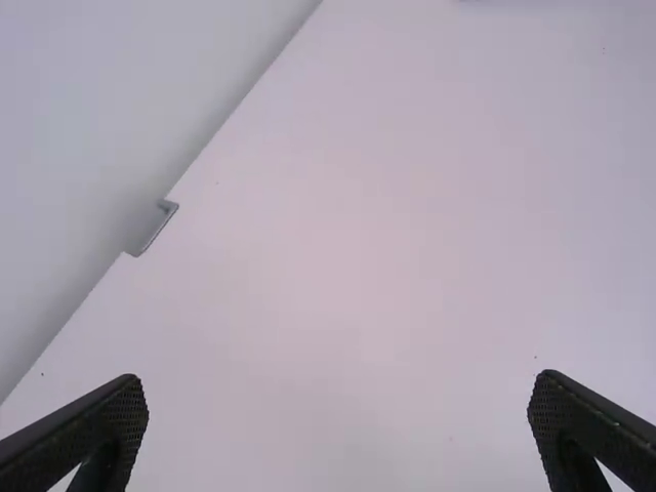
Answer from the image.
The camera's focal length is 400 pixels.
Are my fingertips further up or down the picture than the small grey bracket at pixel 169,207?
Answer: In the picture, the fingertips appear further down.
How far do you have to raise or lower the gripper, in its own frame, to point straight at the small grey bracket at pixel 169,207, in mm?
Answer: It's 67 millimeters down.
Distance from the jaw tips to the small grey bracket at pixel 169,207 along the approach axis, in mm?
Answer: Still 313 millimeters.
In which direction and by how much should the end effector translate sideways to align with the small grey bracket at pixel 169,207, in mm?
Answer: Roughly 170 millimeters to the left.
